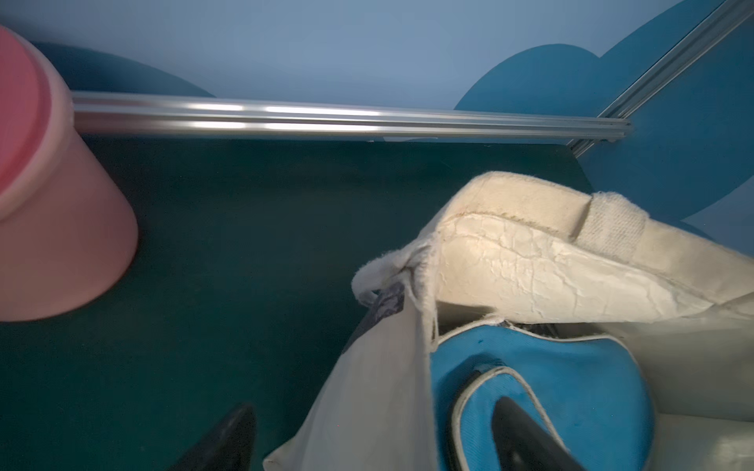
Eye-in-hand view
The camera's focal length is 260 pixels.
State whether the gripper appears to the left or right of the canvas bag near 527,252 in the photo. left
Would moving the gripper to the right take it away from the blue cover near 582,376? No
is the canvas bag near 527,252 down or up from the blue cover near 582,376 in the photo? one word answer up
